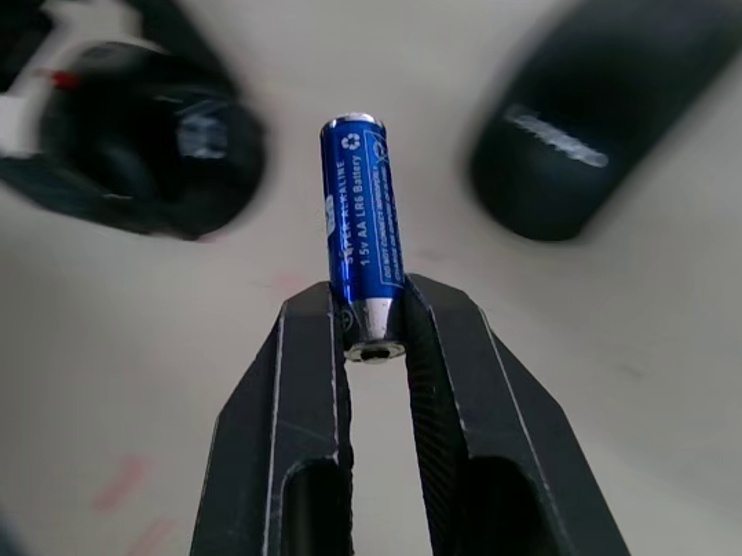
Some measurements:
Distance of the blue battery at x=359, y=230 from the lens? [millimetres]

100

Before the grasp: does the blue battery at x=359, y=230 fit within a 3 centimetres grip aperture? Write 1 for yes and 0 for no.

1

